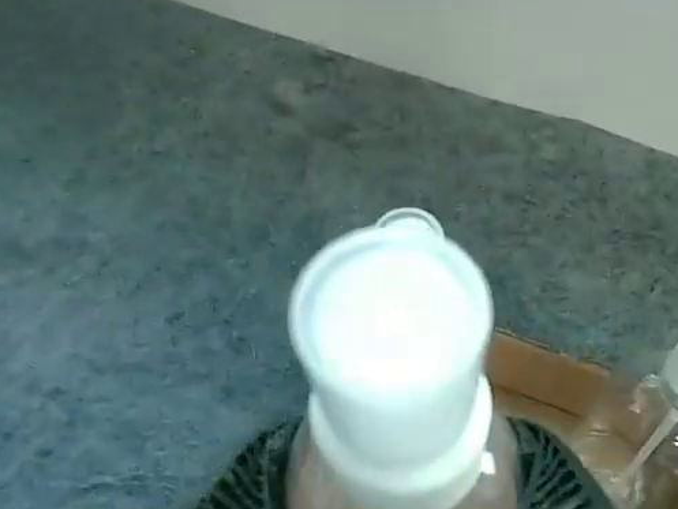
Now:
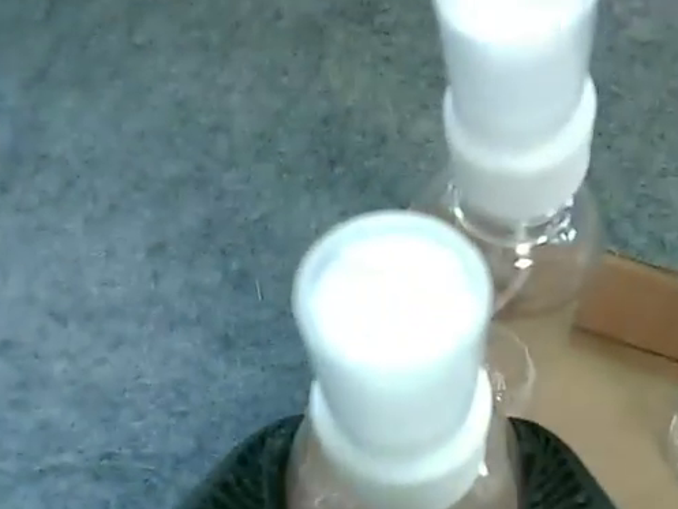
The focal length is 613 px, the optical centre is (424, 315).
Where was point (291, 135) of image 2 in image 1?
[280, 229]
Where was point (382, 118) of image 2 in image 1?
[351, 217]
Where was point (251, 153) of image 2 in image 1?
[249, 243]
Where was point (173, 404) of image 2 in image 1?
[188, 439]
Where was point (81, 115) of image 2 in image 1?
[112, 209]
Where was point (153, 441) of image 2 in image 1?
[172, 466]
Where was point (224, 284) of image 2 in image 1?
[227, 347]
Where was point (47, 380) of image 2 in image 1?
[89, 419]
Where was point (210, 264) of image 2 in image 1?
[216, 331]
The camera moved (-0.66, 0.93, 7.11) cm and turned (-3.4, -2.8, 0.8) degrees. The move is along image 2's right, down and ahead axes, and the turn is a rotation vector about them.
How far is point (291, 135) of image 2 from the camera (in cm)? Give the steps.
In image 1: (280, 229)
Lens distortion: small
Without the rotation = (280, 229) rotated by (3.4, 2.8, -0.8) degrees = (309, 194)
Parallax in y = 194 - 135 = 59 px
Pixels from centre = 194 - 315 = -121 px
Depth = (focal length * move down - pixels from centre * move ahead) / parallax = (613 * 0.93 - (-121) * 7.11) / 59 = (570.09 - (-860.31)) / 59 = 1430.4 / 59 = 24.2 cm
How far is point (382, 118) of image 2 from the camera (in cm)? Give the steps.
In image 1: (351, 217)
Lens distortion: small
Without the rotation = (351, 217) rotated by (3.4, 2.8, -0.8) degrees = (379, 181)
Parallax in y = 181 - 118 = 63 px
Pixels from centre = 181 - 315 = -134 px
Depth = (focal length * move down - pixels from centre * move ahead) / parallax = (613 * 0.93 - (-134) * 7.11) / 63 = (570.09 - (-952.74)) / 63 = 1522.83 / 63 = 24.2 cm
